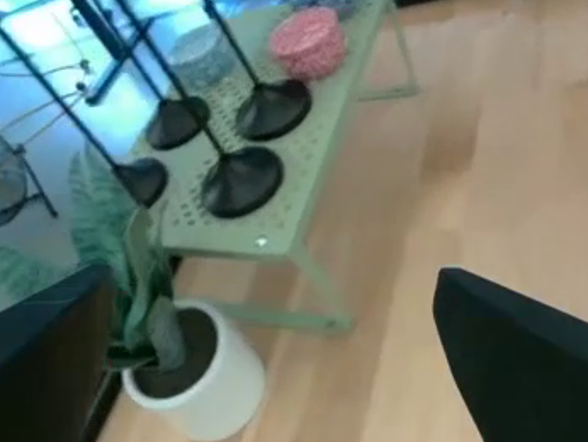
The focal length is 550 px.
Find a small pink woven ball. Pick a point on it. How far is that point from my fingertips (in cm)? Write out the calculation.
Where the fingertips would meet: pixel (271, 290), depth ≈ 11.0 cm
Small pink woven ball: pixel (308, 36), depth ≈ 45.4 cm
Forward = object depth - fingertip depth = 45.4 - 11.0 = 34.4 cm
Right of the fingertips ≈ 6.2 cm
Down from the fingertips ≈ -15.0 cm
Total distance = √(forward² + right² + down²) = √(34.4² + 6.2² + (-15.0)²) = 38.0 cm
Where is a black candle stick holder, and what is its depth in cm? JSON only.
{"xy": [141, 174], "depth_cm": 48.1}
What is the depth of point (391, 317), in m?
0.451
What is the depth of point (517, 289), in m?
0.416
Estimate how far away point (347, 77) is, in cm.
45.9
